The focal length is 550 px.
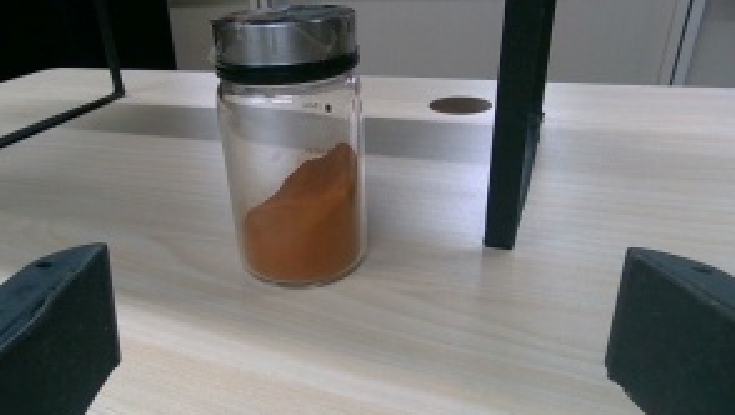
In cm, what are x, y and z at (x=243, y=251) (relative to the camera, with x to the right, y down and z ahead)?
(-6.0, 2.1, 25.6)

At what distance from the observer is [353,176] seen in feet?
0.804

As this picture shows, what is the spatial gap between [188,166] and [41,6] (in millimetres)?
1250

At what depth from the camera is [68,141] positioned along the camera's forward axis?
464 mm

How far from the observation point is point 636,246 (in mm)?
287

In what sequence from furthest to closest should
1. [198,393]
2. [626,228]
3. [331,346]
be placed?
[626,228] > [331,346] > [198,393]

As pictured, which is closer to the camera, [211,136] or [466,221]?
[466,221]

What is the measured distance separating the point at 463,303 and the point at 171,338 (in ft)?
0.419

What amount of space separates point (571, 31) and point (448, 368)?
1.449 meters

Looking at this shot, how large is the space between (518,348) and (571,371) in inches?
0.79

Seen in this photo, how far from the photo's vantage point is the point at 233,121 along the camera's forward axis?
224 mm

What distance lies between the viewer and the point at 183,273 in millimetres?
266

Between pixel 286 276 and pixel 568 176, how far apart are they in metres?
0.212

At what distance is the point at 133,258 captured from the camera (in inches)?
11.00

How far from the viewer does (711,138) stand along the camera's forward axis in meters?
0.423

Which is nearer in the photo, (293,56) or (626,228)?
(293,56)

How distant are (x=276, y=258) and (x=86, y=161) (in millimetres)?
258

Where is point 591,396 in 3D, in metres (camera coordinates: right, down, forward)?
(0.077, 0.066, 0.195)

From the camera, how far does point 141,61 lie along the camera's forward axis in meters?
1.499

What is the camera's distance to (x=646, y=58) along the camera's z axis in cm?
145.1

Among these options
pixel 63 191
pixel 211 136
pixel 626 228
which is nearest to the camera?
pixel 626 228

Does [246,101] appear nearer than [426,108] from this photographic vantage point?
Yes

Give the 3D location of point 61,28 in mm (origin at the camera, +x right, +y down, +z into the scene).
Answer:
(-812, -476, 1377)
